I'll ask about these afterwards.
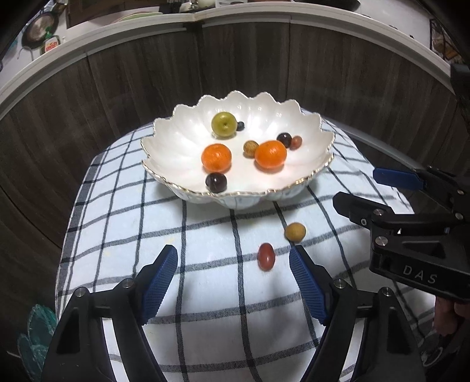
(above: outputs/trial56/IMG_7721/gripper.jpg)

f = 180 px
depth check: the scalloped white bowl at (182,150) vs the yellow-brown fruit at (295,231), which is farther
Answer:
The scalloped white bowl.
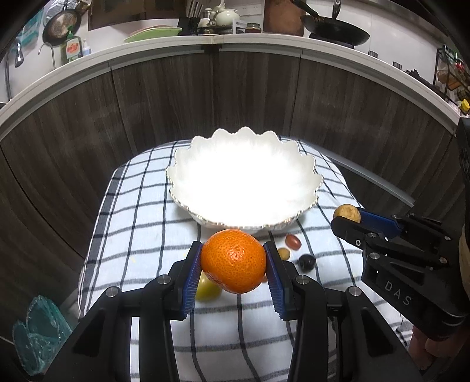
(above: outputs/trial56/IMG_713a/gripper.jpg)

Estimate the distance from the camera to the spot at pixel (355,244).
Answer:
About 115 millimeters.
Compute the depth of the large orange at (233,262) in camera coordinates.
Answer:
About 94 millimeters.
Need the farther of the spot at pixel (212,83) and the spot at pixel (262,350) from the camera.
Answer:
The spot at pixel (212,83).
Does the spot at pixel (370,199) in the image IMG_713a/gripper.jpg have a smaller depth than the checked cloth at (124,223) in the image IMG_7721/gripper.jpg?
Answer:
Nope.
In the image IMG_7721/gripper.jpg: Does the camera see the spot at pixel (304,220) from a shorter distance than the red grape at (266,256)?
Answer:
Nope.
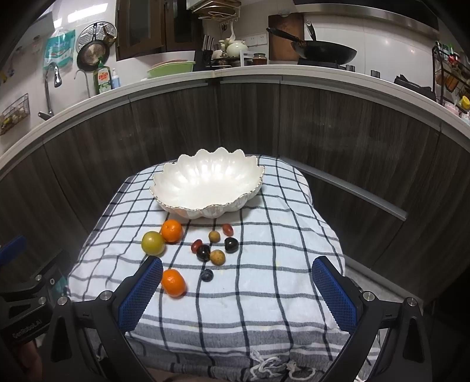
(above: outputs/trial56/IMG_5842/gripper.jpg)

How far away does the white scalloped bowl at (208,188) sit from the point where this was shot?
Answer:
About 497 millimeters.
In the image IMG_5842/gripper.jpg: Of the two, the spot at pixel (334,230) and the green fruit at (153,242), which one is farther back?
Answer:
The spot at pixel (334,230).
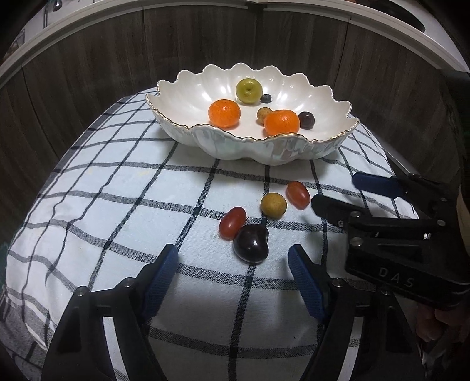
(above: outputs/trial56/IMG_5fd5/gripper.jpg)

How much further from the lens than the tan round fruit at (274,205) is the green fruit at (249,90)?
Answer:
About 117 millimeters.
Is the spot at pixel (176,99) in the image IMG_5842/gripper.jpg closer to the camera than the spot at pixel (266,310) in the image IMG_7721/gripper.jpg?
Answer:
Nope.
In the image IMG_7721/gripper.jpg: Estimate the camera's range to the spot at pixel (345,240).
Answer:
About 187 millimeters.
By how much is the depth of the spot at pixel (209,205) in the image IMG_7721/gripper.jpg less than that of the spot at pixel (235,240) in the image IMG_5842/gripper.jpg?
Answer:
85 millimeters.
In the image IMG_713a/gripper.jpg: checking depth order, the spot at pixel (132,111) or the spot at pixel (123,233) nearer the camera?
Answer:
The spot at pixel (123,233).
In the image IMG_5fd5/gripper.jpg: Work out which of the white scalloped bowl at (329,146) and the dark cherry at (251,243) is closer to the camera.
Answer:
The dark cherry.
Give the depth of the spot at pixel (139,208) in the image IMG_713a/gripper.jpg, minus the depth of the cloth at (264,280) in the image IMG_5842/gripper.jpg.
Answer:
58 millimeters.
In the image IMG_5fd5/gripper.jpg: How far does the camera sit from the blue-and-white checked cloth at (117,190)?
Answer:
About 172 millimeters.
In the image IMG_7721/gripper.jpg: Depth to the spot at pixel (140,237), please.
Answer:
About 207 millimeters.
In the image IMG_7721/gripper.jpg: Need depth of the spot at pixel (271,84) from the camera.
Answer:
About 530 millimeters.
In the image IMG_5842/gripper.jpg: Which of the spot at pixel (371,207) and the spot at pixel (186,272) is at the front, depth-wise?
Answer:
The spot at pixel (186,272).
